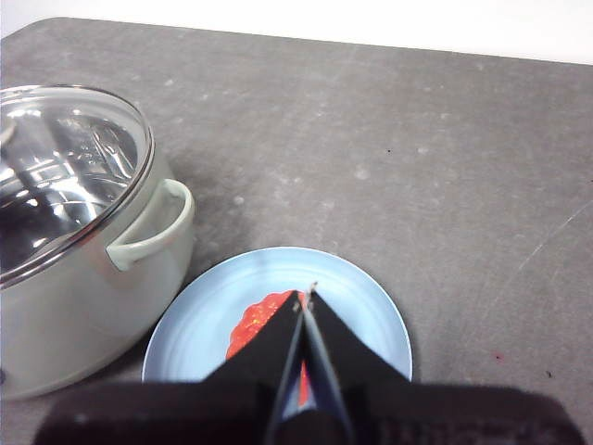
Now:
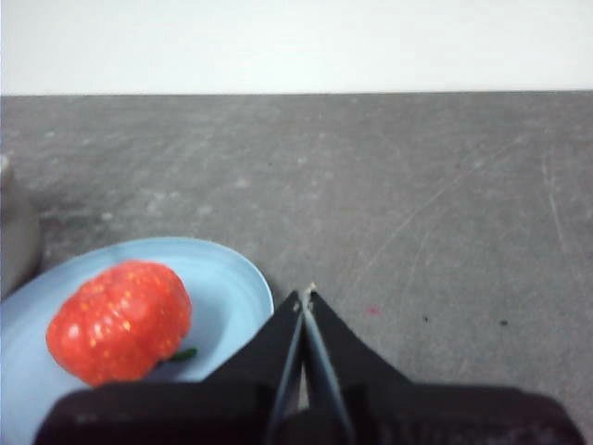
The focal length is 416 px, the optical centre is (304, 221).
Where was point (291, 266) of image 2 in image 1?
[416, 288]
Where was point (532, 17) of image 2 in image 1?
out of view
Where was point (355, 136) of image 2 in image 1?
[481, 122]
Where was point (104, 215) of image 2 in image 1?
[236, 198]
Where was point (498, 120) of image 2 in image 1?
out of view
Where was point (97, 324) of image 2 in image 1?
hidden
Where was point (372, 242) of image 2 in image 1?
[498, 272]
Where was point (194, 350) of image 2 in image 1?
hidden
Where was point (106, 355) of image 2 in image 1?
hidden
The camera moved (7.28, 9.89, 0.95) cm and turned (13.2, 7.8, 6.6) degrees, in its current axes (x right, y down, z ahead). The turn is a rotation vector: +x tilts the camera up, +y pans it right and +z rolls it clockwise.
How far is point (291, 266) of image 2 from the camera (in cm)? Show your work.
In image 1: (416, 288)
Lens distortion: small
Without the rotation = (416, 288) rotated by (-13.2, -7.8, -6.6) degrees = (375, 377)
Shift in y = 377 - 266 = 111 px
Pixels from centre = 377 - 221 = 156 px
Depth = (focal length · move down - pixels from centre · move ahead) / shift = (416 · 9.89 - 156 · 0.95) / 111 = (4114.24 - 148.2) / 111 = 3966.04 / 111 = 35.7 cm
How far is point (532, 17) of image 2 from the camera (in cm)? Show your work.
In image 1: out of view, so can't triangulate
Estimated depth ≈ 63.8 cm
